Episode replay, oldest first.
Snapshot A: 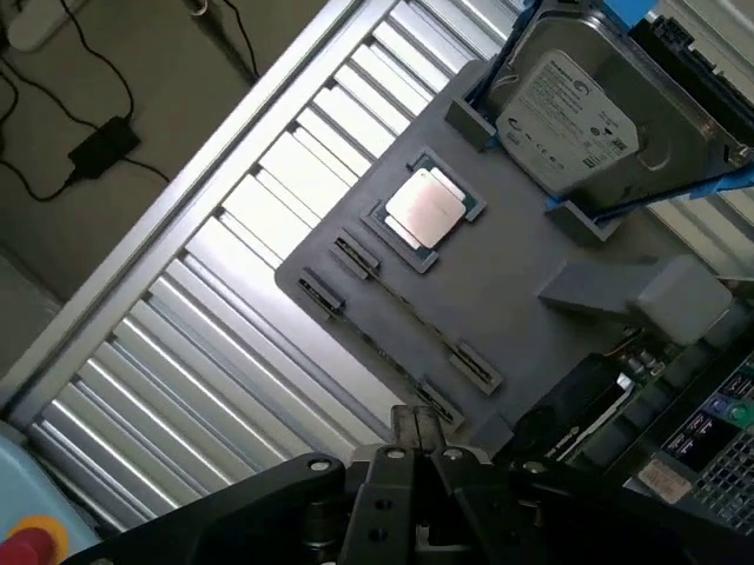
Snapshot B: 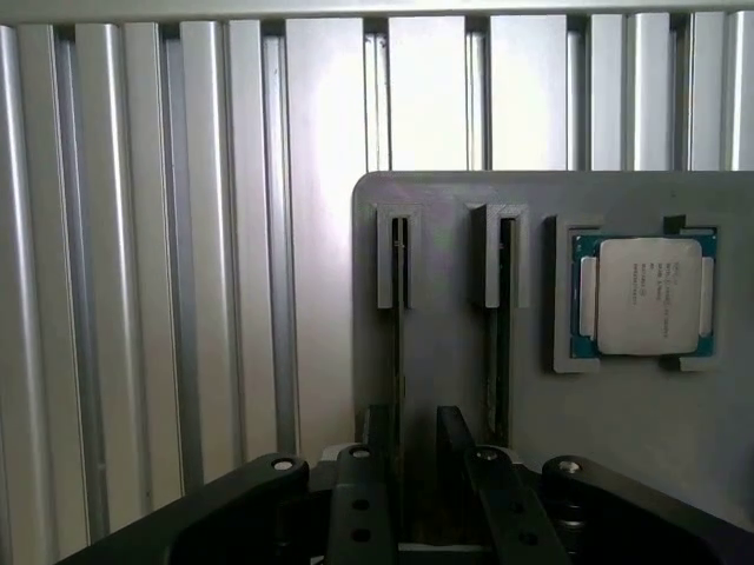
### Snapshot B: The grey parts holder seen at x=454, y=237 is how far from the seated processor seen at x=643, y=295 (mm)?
71 millimetres

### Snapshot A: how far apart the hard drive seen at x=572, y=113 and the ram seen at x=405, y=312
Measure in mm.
159 millimetres

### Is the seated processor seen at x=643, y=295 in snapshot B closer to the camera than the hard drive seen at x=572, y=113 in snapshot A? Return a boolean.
True

